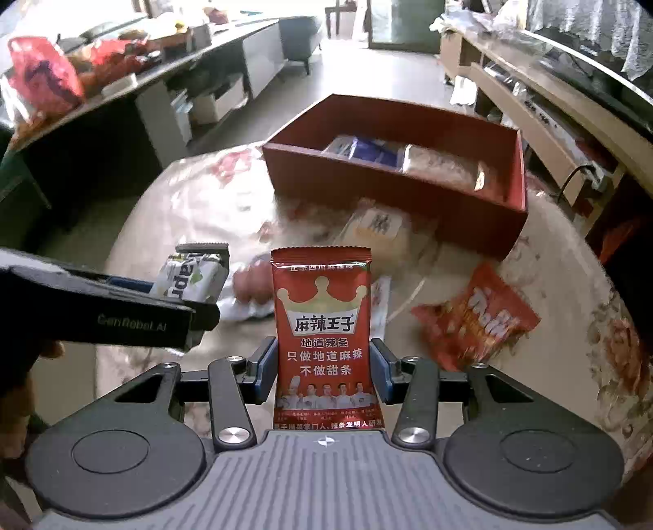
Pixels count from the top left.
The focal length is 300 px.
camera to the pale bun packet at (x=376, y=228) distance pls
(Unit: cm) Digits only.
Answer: 25.3
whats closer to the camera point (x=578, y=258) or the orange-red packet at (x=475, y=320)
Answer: orange-red packet at (x=475, y=320)
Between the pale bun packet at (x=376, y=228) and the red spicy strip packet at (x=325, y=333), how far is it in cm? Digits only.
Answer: 14.8
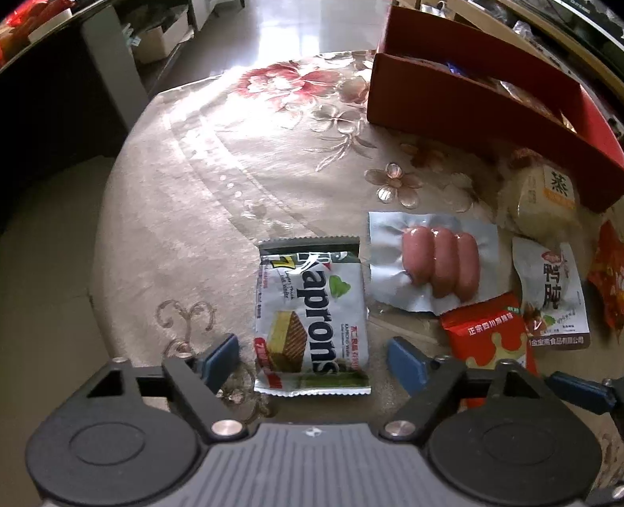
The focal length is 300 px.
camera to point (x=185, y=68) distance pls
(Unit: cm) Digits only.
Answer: 76.9
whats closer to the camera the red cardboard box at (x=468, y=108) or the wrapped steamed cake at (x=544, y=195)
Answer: wrapped steamed cake
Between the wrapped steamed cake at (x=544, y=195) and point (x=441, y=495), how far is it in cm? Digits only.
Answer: 20.3
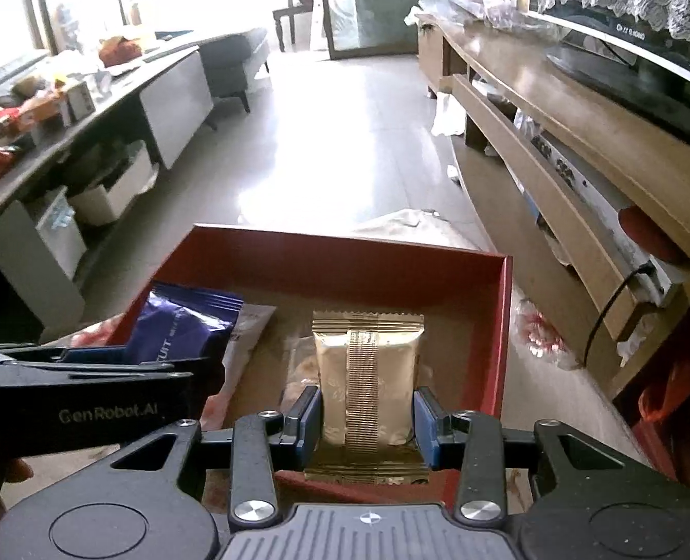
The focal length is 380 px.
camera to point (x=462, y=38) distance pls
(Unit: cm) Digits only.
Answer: 70.6
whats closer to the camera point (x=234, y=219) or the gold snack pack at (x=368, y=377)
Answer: gold snack pack at (x=368, y=377)
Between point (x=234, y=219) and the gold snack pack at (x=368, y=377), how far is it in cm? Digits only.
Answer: 90.8
